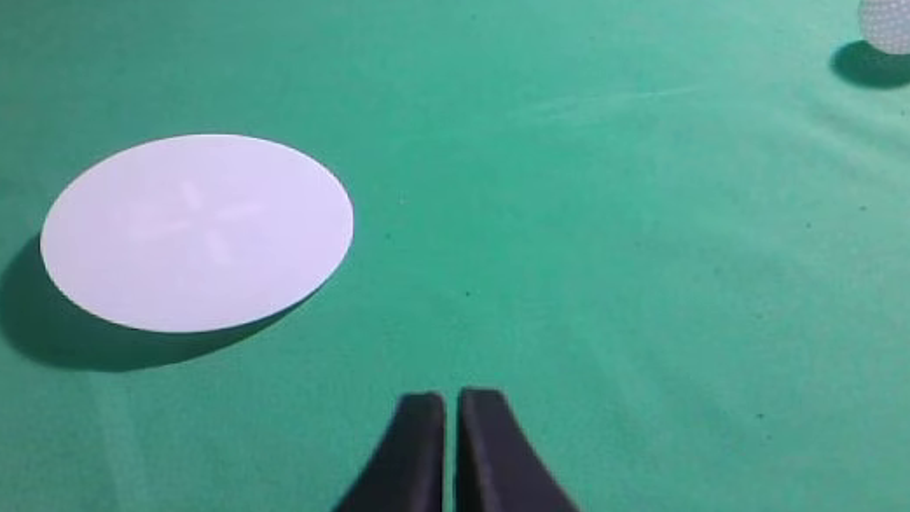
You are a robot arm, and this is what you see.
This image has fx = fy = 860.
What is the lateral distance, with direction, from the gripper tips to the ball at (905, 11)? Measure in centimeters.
I'd say 21 centimeters to the right.

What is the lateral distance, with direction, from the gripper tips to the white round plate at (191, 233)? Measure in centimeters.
I'd say 10 centimeters to the left.

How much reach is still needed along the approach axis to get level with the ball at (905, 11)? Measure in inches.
It's 12 inches.

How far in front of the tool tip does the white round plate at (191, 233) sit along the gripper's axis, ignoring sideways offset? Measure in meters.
The white round plate at (191, 233) is 0.21 meters ahead.

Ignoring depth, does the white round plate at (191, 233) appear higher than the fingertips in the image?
Yes.

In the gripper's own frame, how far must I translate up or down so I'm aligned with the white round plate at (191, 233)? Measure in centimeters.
For the arm to point straight at the white round plate at (191, 233), its up/down shift in the end effector's frame is 5 centimeters down.

